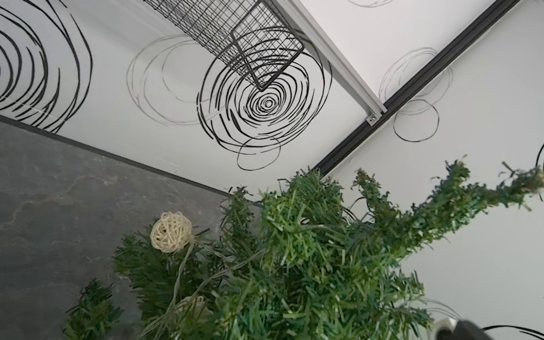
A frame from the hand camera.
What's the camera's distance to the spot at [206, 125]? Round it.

Roughly 29 inches from the viewpoint.

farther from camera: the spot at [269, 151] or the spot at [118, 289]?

The spot at [269, 151] is the more distant one.

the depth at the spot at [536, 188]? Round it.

I'd estimate 7 inches.

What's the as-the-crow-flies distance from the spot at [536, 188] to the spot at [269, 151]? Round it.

Estimated: 28 inches.

